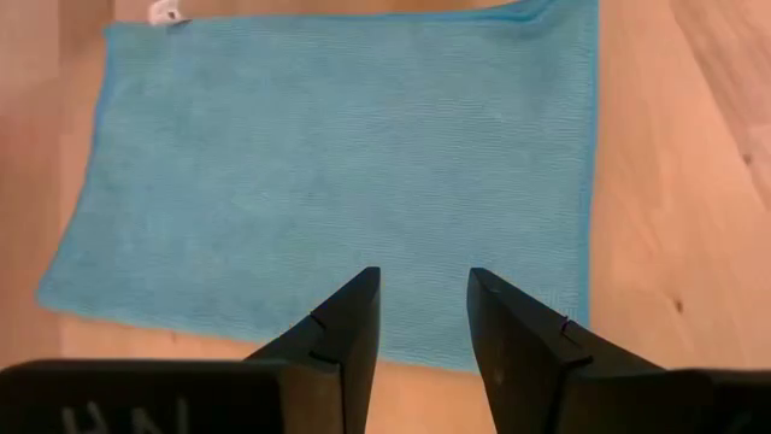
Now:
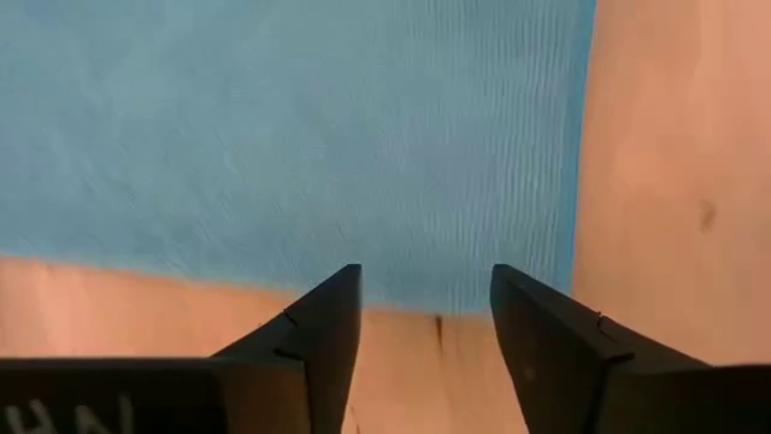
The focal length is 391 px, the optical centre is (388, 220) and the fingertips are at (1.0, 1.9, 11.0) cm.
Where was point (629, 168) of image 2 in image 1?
[621, 269]
